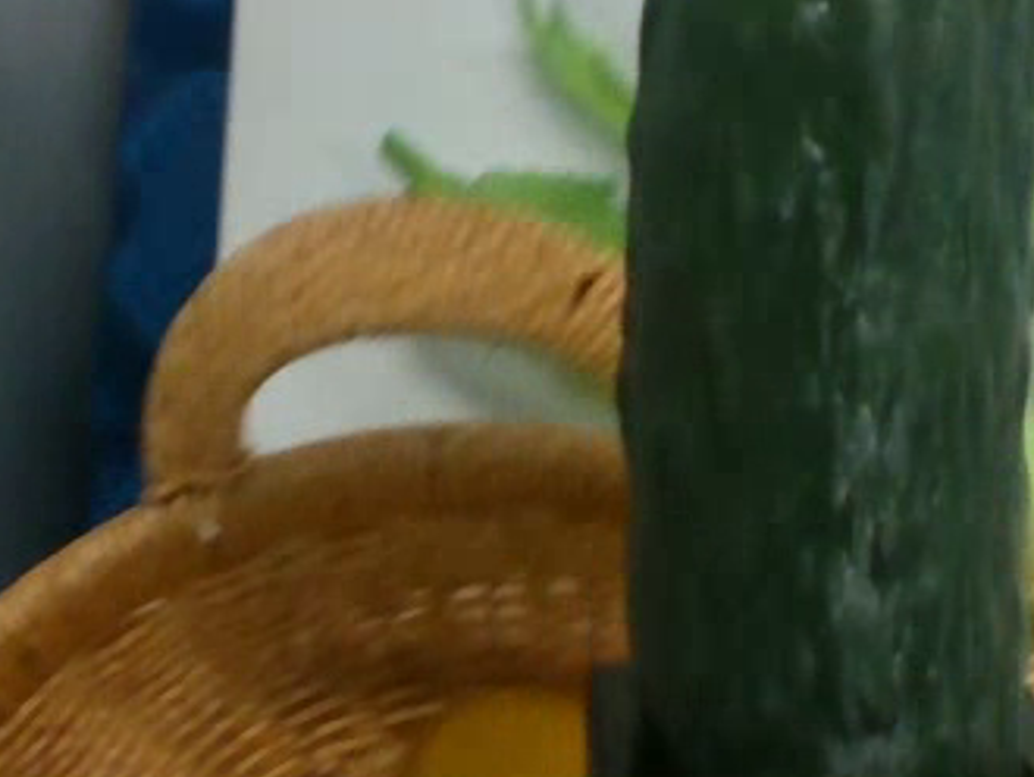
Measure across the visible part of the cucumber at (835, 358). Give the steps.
Real span ≈ 2.9 cm
Edge pixels: (625, 352), (1029, 365)
Span in pixels = √((1029 - 625)² + (365 - 352)²) = 404 px
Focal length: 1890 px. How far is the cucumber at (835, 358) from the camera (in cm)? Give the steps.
Distance from the camera = focal length × real span / span in pixels = 1890 × 2.9 / 404 = 13.6 cm
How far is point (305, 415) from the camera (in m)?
0.47
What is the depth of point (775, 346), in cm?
13.2
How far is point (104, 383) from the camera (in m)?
0.69
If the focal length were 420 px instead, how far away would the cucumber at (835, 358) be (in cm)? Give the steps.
Distance from the camera = focal length × real span / span in pixels = 420 × 2.9 / 404 = 3.0 cm
